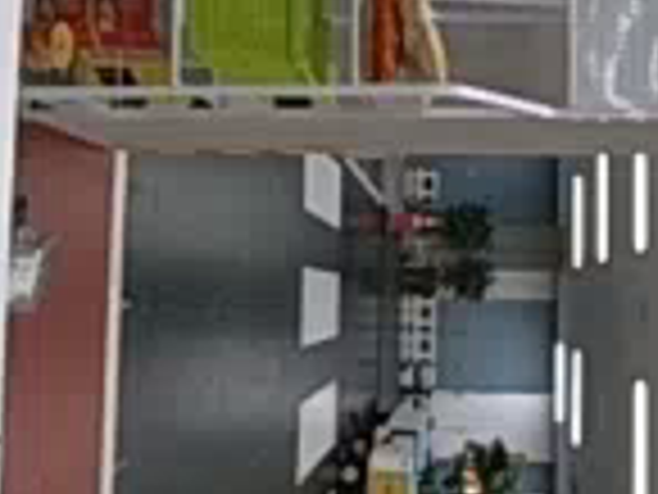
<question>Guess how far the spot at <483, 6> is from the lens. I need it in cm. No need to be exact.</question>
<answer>Roughly 205 centimetres.</answer>
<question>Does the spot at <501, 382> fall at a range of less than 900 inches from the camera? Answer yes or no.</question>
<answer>Yes</answer>
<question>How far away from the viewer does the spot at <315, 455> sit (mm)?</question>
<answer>Looks like 7713 millimetres.</answer>
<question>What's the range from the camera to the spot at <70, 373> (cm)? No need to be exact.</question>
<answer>It's about 281 centimetres away.</answer>
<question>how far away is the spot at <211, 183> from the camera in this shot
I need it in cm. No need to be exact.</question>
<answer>Approximately 438 centimetres.</answer>
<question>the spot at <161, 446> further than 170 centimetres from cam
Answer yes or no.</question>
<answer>Yes</answer>
